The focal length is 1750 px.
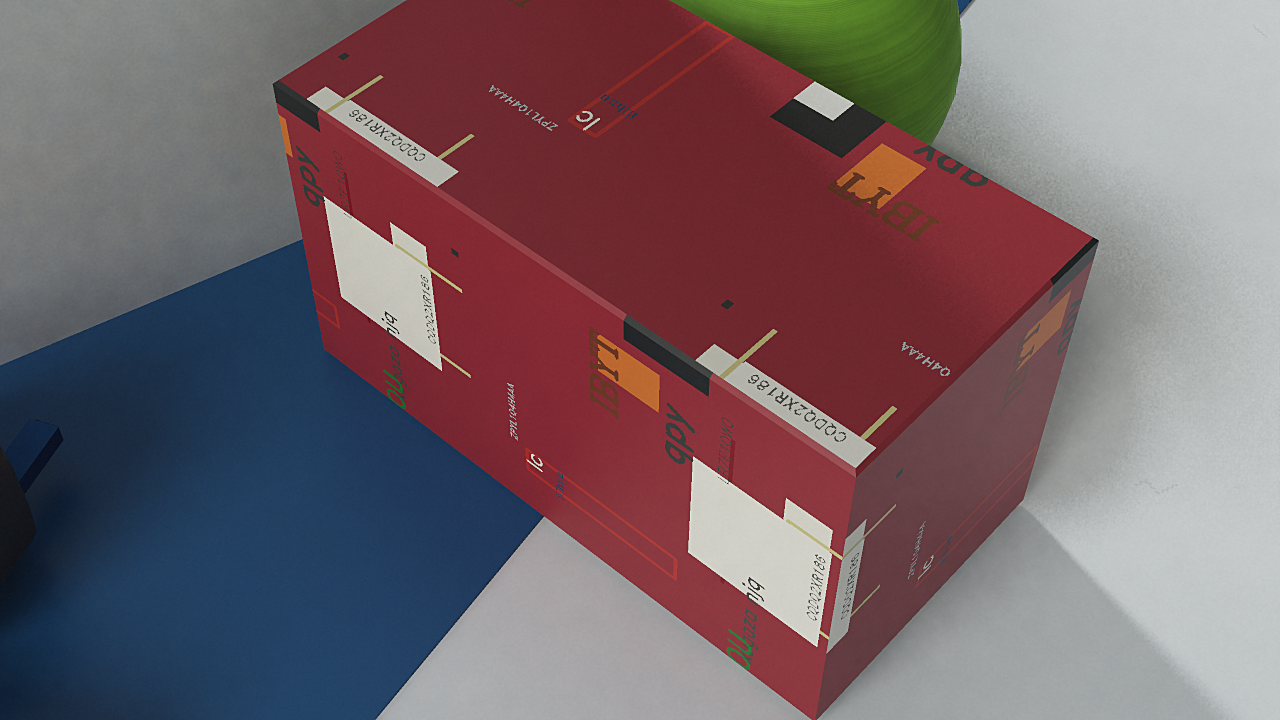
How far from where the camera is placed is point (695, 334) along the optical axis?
26.9cm

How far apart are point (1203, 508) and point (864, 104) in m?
0.102

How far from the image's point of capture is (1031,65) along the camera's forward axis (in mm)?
425

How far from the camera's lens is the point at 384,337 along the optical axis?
0.337 metres

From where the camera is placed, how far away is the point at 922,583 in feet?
1.025

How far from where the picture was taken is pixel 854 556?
0.892 ft

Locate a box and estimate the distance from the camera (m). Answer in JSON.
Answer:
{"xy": [686, 309], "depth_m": 0.272}

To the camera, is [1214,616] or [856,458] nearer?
[856,458]

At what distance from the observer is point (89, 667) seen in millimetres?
312

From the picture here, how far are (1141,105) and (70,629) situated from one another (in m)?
0.266

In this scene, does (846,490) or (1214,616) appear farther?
(1214,616)

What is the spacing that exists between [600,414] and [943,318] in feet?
0.198

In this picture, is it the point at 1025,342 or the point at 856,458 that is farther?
the point at 1025,342

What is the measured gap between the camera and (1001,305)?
0.273 metres

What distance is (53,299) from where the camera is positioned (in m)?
0.355

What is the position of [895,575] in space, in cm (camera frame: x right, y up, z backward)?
(4.3, -3.6, -29.6)

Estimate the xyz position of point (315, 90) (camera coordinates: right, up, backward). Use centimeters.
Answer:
(-5.7, 4.7, -30.5)
